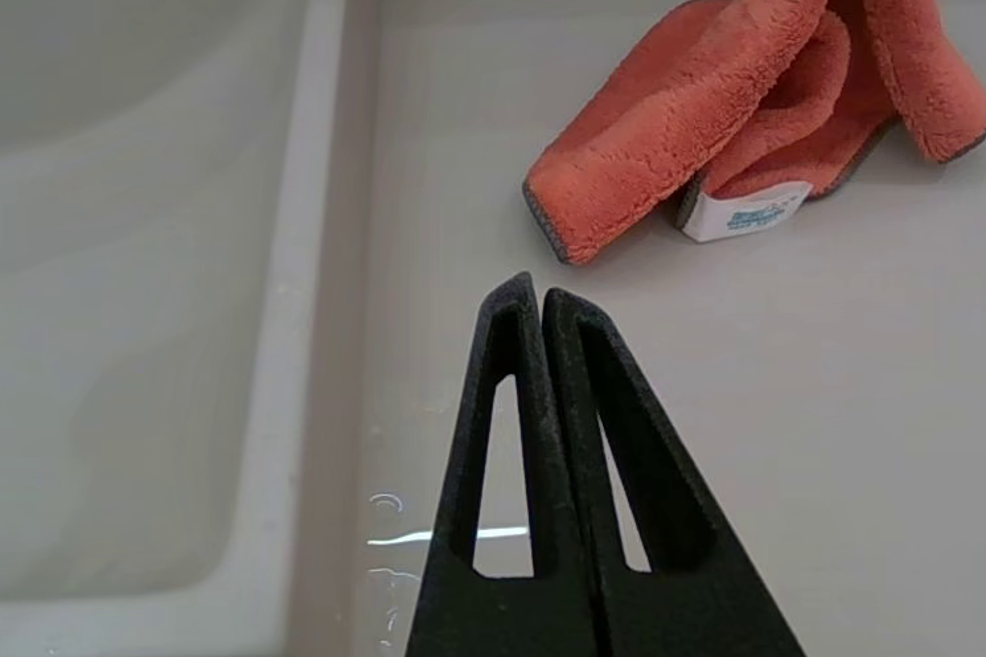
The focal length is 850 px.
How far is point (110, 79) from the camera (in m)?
0.43
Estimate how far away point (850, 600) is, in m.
0.25
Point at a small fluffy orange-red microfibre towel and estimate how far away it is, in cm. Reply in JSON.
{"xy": [750, 101], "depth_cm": 28.6}
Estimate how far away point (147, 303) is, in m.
0.36
